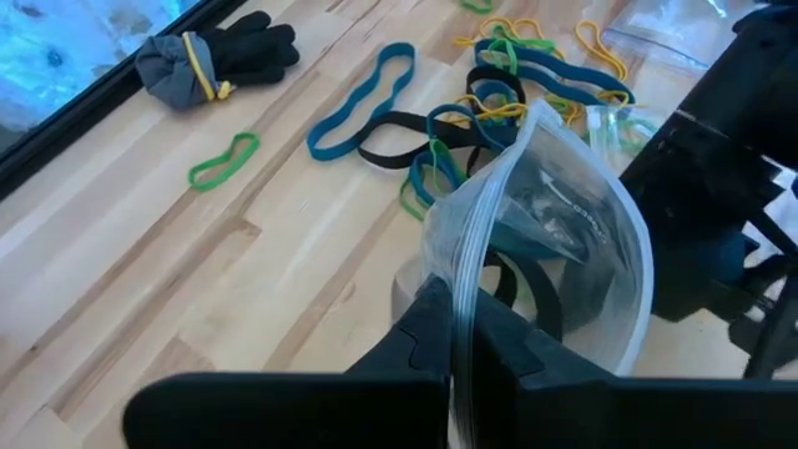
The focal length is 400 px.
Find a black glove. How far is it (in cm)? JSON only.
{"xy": [253, 51], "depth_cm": 39.6}
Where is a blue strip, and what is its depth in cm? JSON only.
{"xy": [400, 49], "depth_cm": 42.3}
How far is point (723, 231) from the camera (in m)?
0.188
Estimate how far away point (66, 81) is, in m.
1.065
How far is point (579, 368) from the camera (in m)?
0.060
